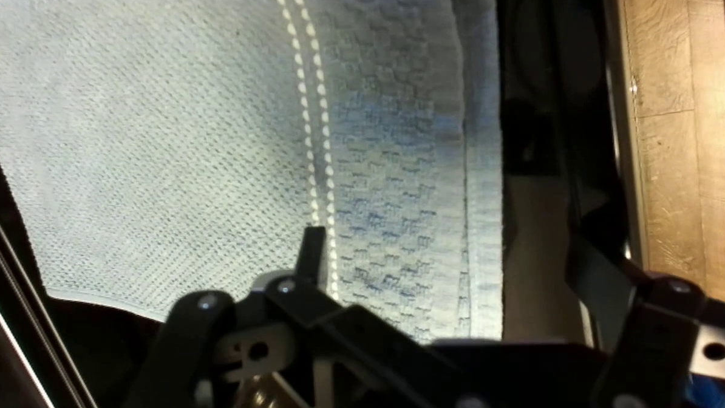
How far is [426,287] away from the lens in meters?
0.185

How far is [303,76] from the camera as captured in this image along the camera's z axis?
6.79 inches

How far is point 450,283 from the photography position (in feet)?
0.593

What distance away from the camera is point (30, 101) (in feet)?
0.906

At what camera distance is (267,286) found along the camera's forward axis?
0.384 ft

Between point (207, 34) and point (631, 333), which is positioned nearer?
point (631, 333)

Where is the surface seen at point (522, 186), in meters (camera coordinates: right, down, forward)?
(0.059, -0.006, 0.164)

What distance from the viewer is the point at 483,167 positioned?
153mm

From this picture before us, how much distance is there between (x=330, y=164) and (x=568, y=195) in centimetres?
9.1

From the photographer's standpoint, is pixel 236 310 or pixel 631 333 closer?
pixel 631 333

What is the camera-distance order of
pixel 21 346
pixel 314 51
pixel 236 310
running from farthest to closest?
1. pixel 21 346
2. pixel 314 51
3. pixel 236 310

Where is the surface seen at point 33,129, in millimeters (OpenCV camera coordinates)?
(-212, -48, 289)

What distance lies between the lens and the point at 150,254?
279 millimetres

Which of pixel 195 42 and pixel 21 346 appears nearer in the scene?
pixel 195 42

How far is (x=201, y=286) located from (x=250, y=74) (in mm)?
138

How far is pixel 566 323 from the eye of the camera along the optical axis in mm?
177

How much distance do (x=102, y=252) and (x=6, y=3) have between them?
0.514 ft

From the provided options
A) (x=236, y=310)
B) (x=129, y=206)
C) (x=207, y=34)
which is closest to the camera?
(x=236, y=310)

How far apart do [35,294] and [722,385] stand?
571 mm

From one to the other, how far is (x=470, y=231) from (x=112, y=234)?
239mm

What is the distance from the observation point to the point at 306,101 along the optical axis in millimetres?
177

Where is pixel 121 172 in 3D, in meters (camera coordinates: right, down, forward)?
(-0.141, -0.018, 0.262)

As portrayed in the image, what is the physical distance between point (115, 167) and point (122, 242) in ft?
0.183
